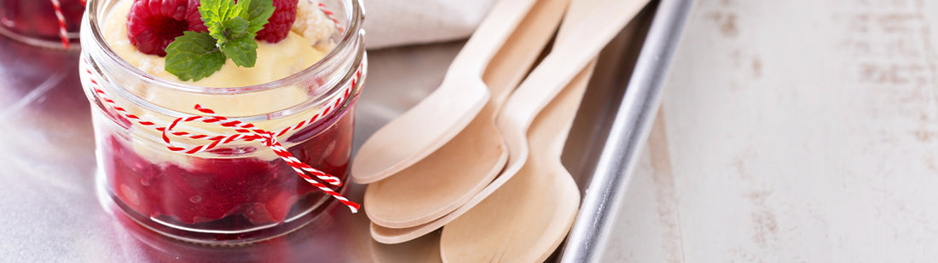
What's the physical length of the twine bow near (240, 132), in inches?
2.9 inches.
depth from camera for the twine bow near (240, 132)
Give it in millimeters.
370 millimeters.
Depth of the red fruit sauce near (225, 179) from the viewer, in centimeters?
38.4 centimeters.
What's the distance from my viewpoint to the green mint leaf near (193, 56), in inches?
14.6 inches.
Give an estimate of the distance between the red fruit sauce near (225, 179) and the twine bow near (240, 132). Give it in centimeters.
2.0 centimeters.
